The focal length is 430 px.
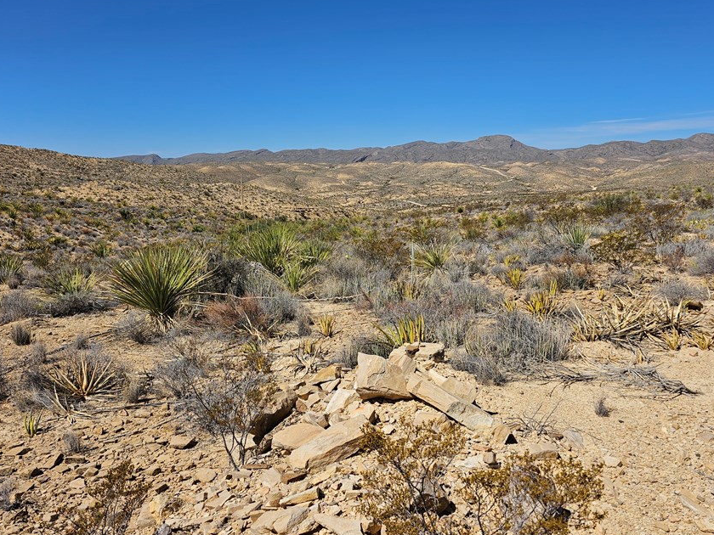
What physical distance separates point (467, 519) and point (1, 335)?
7.96 m

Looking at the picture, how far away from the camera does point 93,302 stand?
870cm

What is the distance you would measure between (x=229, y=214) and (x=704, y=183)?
52359 mm

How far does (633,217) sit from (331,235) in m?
11.3

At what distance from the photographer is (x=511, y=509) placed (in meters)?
2.34

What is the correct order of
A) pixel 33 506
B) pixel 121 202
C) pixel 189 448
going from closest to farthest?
pixel 33 506, pixel 189 448, pixel 121 202

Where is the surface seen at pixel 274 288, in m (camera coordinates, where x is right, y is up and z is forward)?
(-1.64, -0.41, 8.65)

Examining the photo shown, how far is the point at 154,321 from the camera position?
24.2ft

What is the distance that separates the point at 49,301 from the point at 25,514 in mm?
6452

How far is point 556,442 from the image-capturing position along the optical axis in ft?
11.7

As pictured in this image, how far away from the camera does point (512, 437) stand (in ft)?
11.8

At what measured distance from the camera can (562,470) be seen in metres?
2.71

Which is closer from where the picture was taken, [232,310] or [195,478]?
[195,478]

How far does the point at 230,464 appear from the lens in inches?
153

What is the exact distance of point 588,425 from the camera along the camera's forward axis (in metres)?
3.80

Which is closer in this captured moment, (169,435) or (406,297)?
(169,435)

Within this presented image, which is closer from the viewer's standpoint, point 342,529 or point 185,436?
point 342,529

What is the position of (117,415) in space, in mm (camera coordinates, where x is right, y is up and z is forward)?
(-2629, -1623, 4856)

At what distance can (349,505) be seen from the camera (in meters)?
3.04

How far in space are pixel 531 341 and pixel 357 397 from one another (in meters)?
2.34

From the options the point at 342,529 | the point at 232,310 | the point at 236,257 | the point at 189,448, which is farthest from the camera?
the point at 236,257

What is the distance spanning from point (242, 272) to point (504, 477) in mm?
7627

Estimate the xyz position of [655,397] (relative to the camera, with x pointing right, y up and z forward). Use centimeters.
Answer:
(295, -128, 418)
